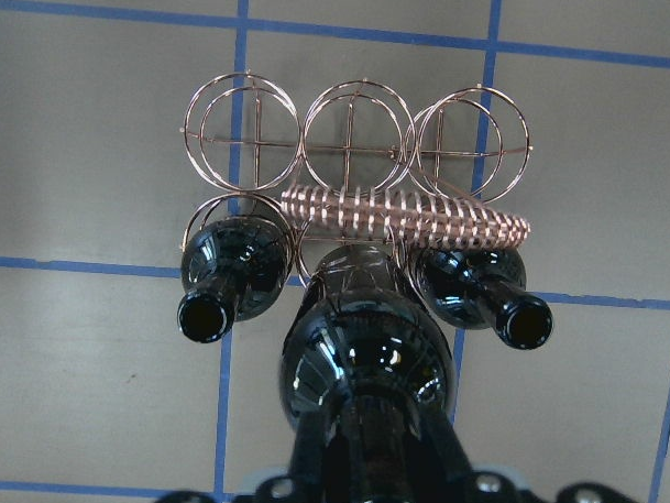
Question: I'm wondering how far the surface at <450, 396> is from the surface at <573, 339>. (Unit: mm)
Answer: 394 millimeters.

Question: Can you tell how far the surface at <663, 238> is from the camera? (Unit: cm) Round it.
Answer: 52 centimeters.

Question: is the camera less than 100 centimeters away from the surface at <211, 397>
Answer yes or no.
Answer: Yes.

